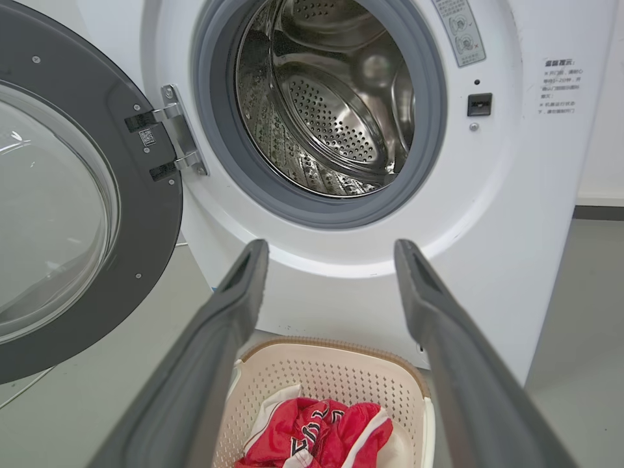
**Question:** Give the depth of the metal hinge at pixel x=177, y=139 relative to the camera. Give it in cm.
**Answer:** 49.5 cm.

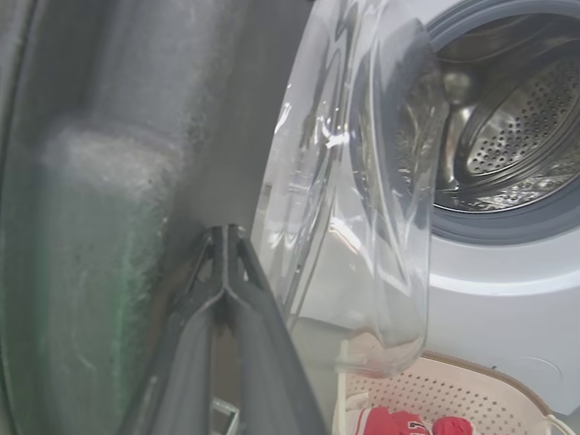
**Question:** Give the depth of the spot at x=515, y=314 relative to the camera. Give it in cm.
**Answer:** 59.8 cm.

